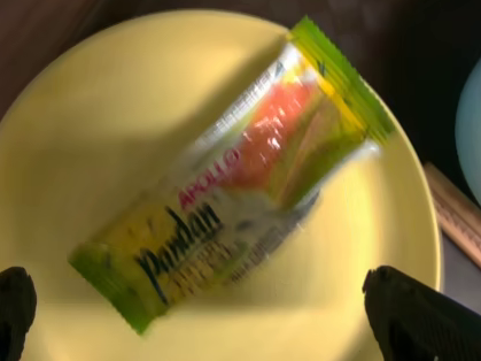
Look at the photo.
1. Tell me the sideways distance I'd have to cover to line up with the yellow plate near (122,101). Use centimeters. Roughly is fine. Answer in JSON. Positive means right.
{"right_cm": -3}
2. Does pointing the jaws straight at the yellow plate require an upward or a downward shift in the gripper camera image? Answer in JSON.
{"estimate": "up"}
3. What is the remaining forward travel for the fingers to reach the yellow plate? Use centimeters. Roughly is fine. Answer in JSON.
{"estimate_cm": 9}
